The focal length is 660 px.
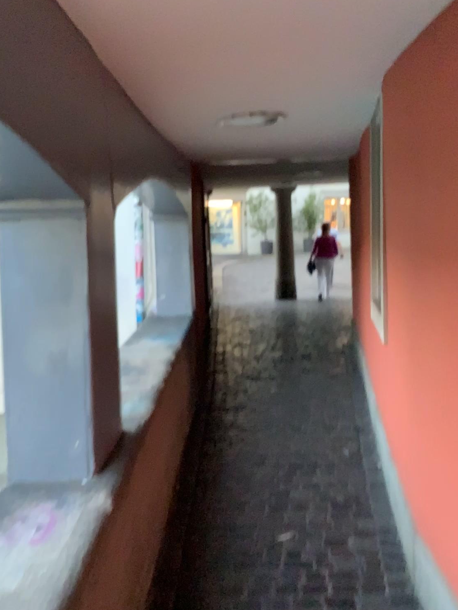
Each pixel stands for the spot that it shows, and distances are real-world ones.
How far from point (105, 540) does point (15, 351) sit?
646 mm

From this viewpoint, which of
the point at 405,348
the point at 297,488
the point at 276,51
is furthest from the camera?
the point at 297,488

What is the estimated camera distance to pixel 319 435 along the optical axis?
4.20 m

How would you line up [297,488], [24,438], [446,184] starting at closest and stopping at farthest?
[446,184] < [24,438] < [297,488]

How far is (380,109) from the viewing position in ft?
9.48

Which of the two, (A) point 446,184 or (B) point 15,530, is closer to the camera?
(B) point 15,530

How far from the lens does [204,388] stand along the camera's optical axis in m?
4.94

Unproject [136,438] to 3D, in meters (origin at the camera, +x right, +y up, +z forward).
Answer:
(-0.35, -0.50, 2.49)

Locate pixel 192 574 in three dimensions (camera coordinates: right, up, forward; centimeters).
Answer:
(-14, -103, 256)

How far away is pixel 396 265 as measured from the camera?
2.50 meters

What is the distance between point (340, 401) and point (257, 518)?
2.03m

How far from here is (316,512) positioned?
309 centimetres

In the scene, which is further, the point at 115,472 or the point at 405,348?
the point at 405,348

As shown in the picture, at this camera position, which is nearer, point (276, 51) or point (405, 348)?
point (276, 51)

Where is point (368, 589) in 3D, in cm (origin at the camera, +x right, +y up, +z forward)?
(51, -103, 244)

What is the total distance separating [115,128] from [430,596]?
1996 mm

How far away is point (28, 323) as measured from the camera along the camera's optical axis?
2067 millimetres

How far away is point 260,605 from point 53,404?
1032mm

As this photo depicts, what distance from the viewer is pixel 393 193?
8.09ft

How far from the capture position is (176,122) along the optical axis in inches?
142

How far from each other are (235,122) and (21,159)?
2.24 metres

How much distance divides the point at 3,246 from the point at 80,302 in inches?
11.3

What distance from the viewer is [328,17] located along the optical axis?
6.29ft
